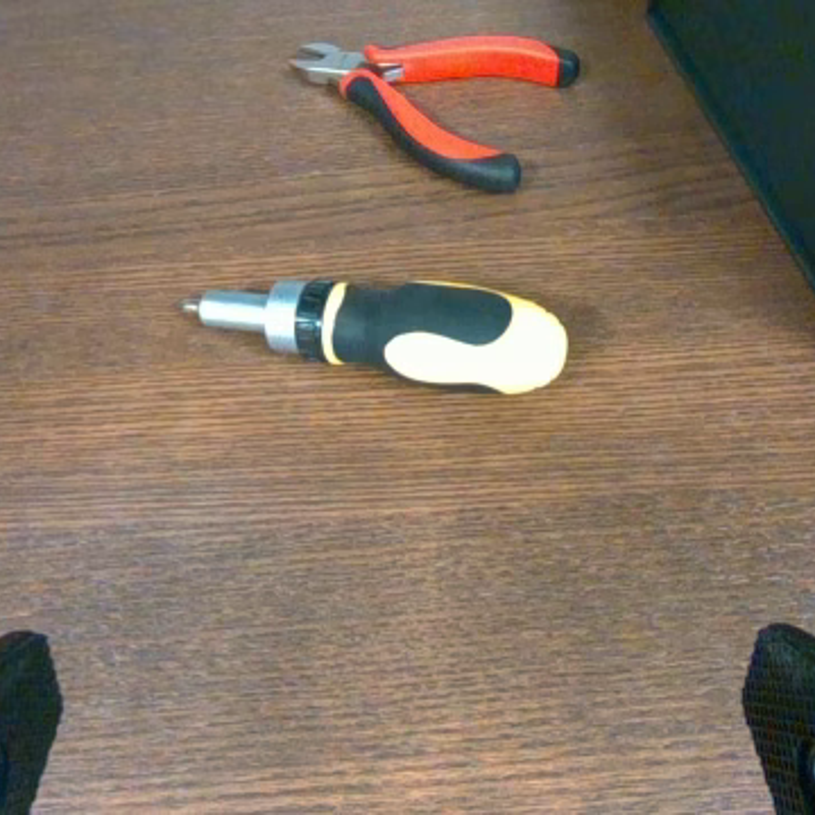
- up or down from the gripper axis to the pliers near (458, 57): up
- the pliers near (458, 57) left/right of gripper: right
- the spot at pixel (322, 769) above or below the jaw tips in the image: below
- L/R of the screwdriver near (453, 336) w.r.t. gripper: right
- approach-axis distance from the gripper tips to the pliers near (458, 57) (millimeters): 240
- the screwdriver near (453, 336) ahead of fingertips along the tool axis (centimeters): 11.4
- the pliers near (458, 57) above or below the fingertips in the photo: above
